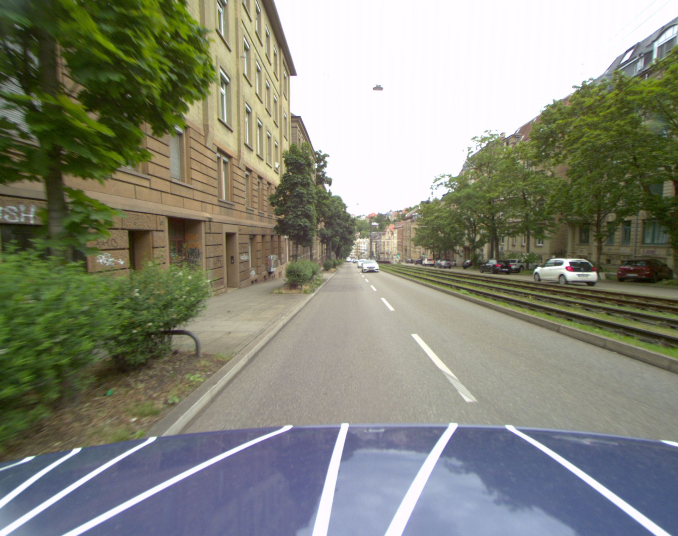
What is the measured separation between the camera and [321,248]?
59.6 metres

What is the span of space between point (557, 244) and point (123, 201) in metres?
41.8

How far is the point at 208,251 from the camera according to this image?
11761 mm

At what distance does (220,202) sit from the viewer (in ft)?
43.1

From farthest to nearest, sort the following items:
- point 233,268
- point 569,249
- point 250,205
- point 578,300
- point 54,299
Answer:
point 569,249, point 250,205, point 233,268, point 578,300, point 54,299

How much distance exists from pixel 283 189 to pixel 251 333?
9.11 m

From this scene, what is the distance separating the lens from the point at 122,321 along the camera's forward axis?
279cm

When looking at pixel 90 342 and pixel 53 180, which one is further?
pixel 53 180

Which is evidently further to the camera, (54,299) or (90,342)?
(90,342)

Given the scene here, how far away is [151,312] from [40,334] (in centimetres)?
136

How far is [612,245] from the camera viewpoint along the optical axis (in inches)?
1097

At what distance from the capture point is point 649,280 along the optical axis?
18.8 m

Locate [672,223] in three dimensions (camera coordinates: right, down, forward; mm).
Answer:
(17439, -2323, 16319)

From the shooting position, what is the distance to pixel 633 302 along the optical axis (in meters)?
8.95

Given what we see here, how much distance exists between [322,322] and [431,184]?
112 feet

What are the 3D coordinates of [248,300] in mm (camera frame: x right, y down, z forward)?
(-3290, 1185, 11822)

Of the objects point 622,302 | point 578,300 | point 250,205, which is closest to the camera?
point 622,302

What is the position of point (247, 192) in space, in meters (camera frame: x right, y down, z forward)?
(-4.96, -4.14, 17.50)

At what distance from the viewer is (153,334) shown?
10.7 ft

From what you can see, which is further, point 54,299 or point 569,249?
point 569,249

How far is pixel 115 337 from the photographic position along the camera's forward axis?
2.59 m

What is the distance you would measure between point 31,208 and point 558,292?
1463cm

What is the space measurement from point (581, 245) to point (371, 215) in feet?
155
